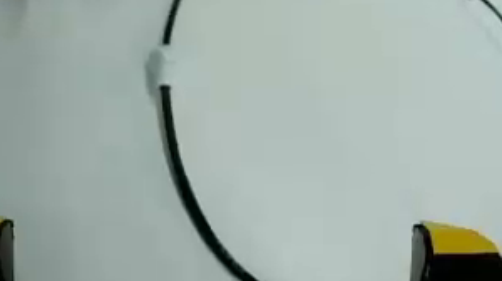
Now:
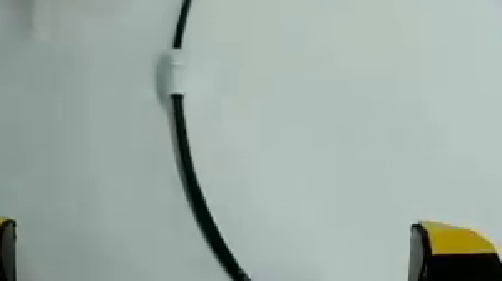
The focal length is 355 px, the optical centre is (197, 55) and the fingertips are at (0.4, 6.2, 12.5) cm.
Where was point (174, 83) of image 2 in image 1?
[164, 77]
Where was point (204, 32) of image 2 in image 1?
[193, 30]
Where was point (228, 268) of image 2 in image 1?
[216, 252]
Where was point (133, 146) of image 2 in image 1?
[125, 136]
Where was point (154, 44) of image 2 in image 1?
[145, 41]
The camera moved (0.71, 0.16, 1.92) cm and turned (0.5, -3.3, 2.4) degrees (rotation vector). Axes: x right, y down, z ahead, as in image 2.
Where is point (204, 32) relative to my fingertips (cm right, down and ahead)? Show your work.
Same point in image 1: (193, 30)
Lens distortion: small
Without the rotation = (193, 30) rotated by (-0.5, 3.3, -2.4) degrees = (212, 33)
Shift in x = 212 - 204 = 8 px, too small to triangulate
Estimated depth: about 26.4 cm
Right of the camera = (x - centre x) * depth / focal length = (204 - 197) * 26.4 / 355 = 0.5 cm
Down from the camera = (y - centre y) * depth / focal length = (32 - 55) * 26.4 / 355 = -1.7 cm
Offset = (right, down, depth) - fingertips = (0.5, -1.7, 26.4) - (0.4, 6.2, 12.5) = (0.1, -7.9, 13.9) cm
Between the fingers? no
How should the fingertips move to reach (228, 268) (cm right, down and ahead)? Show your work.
Same point in image 1: (216, 252)
Lens distortion: too large to triangulate
Estimated depth: about 15.2 cm
Right of the camera: about 1.5 cm
Down from the camera: about 10.5 cm
Offset = (right, down, depth) - fingertips = (1.5, 10.5, 15.2) - (0.4, 6.2, 12.5) = (1.1, 4.3, 2.7) cm
Between the fingers? no
